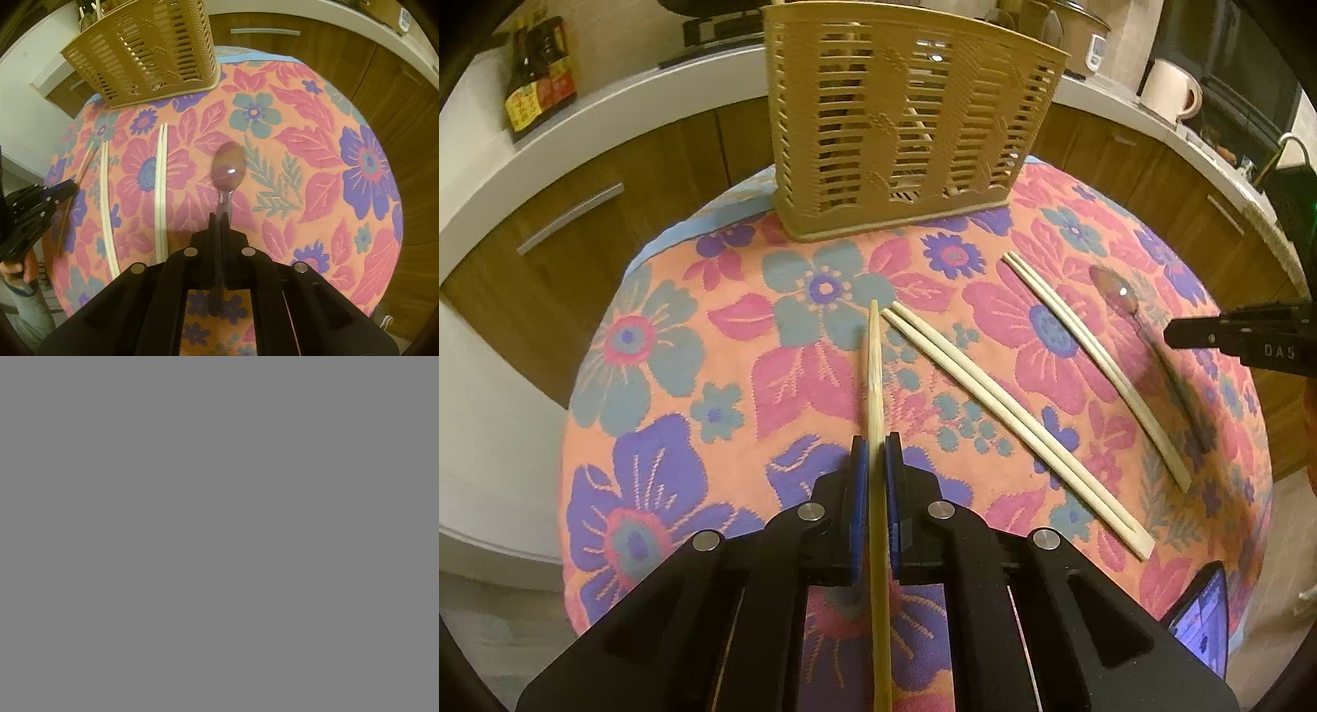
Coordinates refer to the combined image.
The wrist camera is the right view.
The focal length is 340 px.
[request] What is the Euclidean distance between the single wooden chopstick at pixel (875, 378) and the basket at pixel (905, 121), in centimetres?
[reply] Approx. 13.6 cm.
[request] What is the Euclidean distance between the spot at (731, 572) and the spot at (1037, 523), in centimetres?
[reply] Approx. 12.6 cm.
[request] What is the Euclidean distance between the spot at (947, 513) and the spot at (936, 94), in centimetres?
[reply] Approx. 18.9 cm.
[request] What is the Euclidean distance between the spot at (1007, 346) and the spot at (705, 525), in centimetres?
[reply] Approx. 16.9 cm.
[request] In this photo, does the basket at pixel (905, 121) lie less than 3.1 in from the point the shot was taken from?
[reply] No.
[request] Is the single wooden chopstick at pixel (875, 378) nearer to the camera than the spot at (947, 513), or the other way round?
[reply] The spot at (947, 513).
